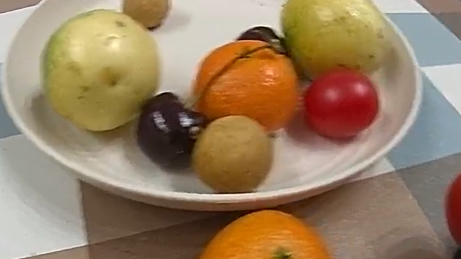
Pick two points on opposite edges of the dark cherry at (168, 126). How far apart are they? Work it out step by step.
True span ≈ 3.0 cm
Edges: (153, 161), (180, 101)
Apparent span = √((180 - 153)² + (161 - 101)²) = 66 px
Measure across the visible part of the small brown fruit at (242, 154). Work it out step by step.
True span ≈ 3.3 cm
Edges: (192, 154), (272, 154)
Apparent span = 272 - 192 = 80 px
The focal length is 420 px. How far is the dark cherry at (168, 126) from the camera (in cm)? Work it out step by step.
Depth = focal length · true span / apparent span = 420 · 3.0 / 66 = 19.1 cm
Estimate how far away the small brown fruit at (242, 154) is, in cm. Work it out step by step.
Depth = focal length · true span / apparent span = 420 · 3.3 / 80 = 17.3 cm
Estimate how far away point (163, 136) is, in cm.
18.2
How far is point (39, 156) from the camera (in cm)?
20.1
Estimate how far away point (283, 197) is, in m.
0.157
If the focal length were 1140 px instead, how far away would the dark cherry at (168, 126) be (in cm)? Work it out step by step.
Depth = focal length · true span / apparent span = 1140 · 3.0 / 66 = 51.8 cm
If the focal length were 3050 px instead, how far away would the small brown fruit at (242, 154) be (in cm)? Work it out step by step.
Depth = focal length · true span / apparent span = 3050 · 3.3 / 80 = 125.8 cm
